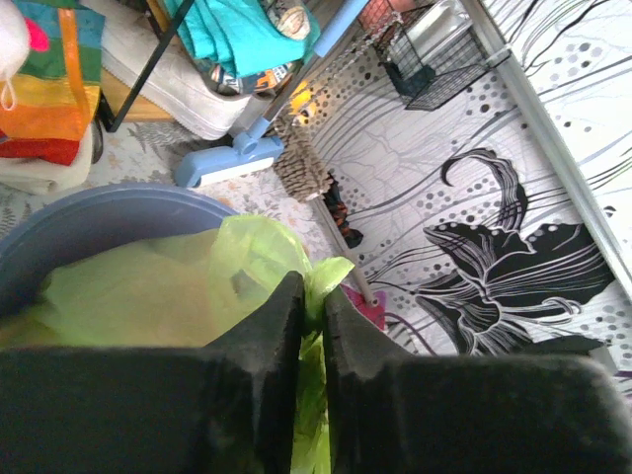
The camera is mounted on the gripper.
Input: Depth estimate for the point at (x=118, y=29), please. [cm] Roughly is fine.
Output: It's about 57 cm away.
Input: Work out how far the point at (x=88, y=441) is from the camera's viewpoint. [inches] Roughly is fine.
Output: Its depth is about 1 in.
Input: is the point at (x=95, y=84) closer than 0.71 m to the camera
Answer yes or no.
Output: Yes
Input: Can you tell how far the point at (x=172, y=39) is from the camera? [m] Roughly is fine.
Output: The depth is 0.47 m.
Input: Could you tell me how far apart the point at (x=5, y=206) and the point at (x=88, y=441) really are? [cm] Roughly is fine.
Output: Roughly 56 cm in a straight line.
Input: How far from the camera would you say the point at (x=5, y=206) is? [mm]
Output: Maybe 456 mm.
